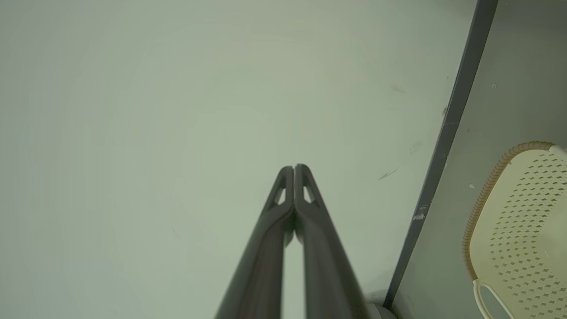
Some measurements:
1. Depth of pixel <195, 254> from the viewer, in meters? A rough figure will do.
0.80m.
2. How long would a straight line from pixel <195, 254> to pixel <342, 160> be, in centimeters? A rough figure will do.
56cm.
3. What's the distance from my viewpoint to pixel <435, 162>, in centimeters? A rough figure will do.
69cm.
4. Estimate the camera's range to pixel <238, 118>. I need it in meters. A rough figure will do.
0.56m.
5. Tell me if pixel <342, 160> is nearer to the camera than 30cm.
No.
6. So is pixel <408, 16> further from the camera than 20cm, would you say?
Yes.
